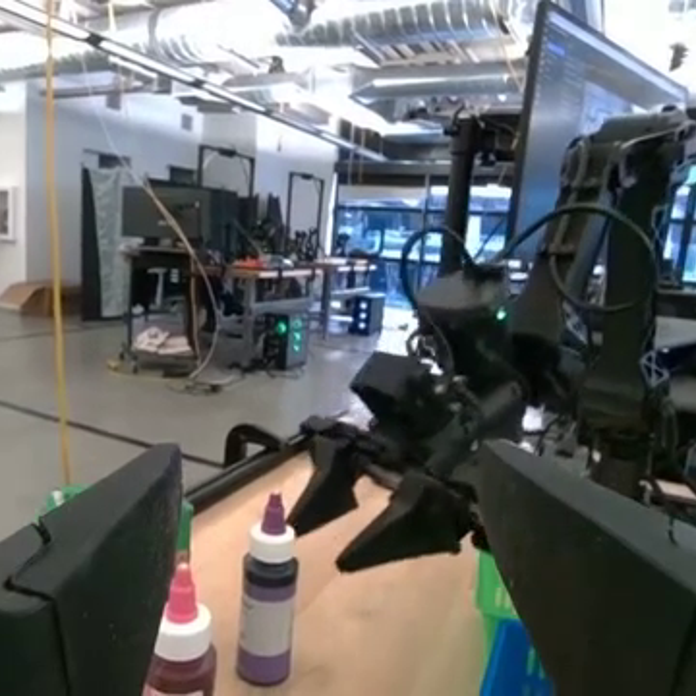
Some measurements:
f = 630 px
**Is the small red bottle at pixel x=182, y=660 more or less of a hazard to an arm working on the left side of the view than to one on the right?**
more

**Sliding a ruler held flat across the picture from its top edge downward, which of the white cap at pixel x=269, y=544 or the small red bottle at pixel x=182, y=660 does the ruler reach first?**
the white cap

